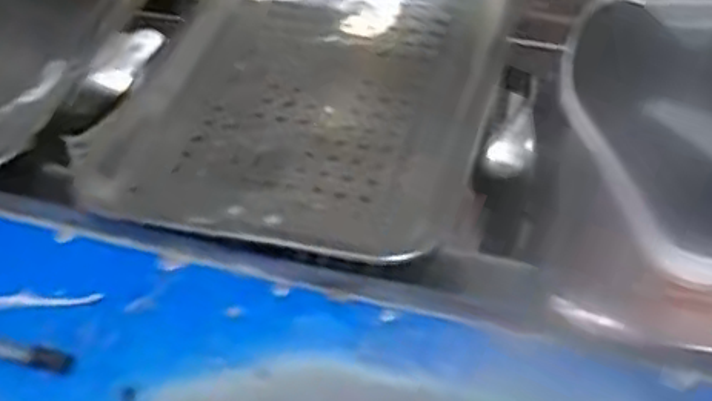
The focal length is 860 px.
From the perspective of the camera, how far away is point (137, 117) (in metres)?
0.641

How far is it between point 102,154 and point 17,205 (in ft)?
0.234

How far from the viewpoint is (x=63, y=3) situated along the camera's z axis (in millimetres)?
910

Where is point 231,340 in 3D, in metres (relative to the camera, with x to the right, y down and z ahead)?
(-0.082, 0.091, 0.563)

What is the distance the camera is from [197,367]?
1.803 ft

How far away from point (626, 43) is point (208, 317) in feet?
1.191

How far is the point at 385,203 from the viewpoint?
0.583m

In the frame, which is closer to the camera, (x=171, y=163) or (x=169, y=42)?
(x=171, y=163)

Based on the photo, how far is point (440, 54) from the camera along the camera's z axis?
0.686 m

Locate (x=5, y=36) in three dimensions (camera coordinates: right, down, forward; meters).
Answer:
(-0.367, -0.172, 0.888)

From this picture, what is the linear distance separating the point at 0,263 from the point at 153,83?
0.589 feet

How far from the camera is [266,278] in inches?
23.42

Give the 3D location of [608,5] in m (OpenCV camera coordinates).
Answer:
(0.198, -0.153, 0.679)

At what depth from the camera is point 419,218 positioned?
56.9 cm

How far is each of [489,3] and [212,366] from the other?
0.372m

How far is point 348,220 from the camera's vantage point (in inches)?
22.65

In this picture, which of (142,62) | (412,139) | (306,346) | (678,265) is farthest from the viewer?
(142,62)

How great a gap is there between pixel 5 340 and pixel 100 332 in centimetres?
6.3

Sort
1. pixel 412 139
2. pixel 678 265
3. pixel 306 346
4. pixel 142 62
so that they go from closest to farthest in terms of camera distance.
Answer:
pixel 678 265 < pixel 306 346 < pixel 412 139 < pixel 142 62

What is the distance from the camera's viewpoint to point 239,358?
55.4 centimetres

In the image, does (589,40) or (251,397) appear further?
(589,40)

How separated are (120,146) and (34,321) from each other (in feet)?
0.453
